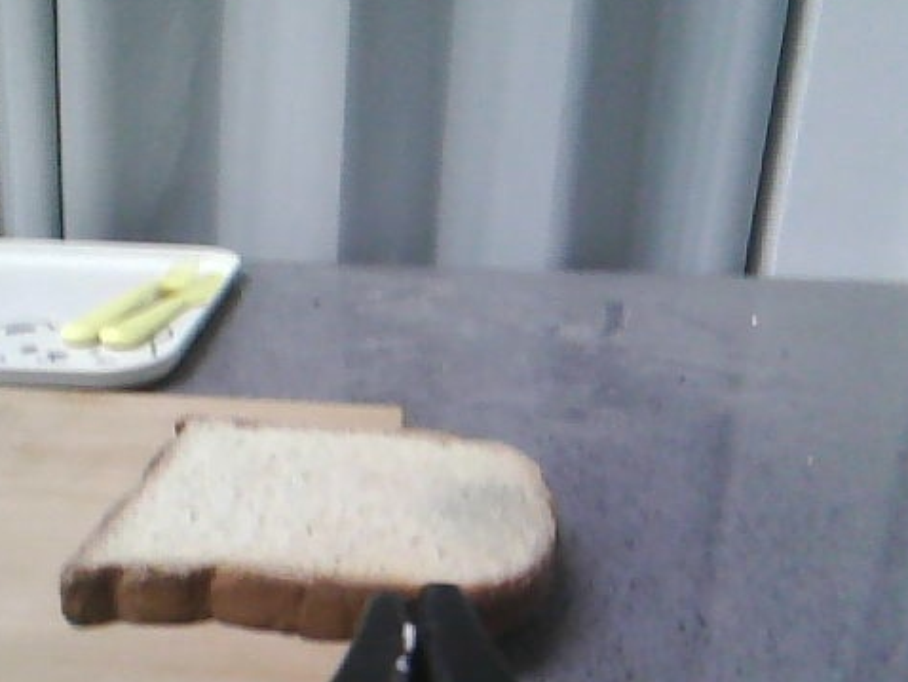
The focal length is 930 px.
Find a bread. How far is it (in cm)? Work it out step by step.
Pixel: (253, 527)
Endpoints: (102, 521), (554, 543)
Size in pixels = √((554 − 102)² + (543 − 521)²) = 453 px
Actual size ≈ 13.5 cm
Depth = focal length × actual size ÷ size in pixels = 930 × 13.5 ÷ 453 = 27.7 cm
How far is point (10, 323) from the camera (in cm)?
55.3
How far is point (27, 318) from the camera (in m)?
0.566
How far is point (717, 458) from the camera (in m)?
0.416
